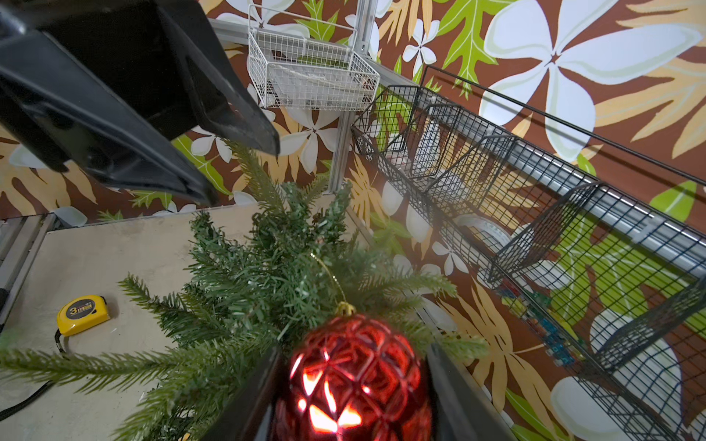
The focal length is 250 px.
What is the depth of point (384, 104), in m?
0.63
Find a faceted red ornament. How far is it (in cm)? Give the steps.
Position in the image: (356, 394)
Endpoints: (289, 377), (425, 377)
Size in pixels = 425 − 289 = 136 px
True size ≈ 4.2 cm
Distance from the camera = focal length × true size ÷ size in pixels = 250 × 4.2 ÷ 136 = 7.7 cm
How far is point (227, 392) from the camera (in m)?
0.16
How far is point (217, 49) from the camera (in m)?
0.12
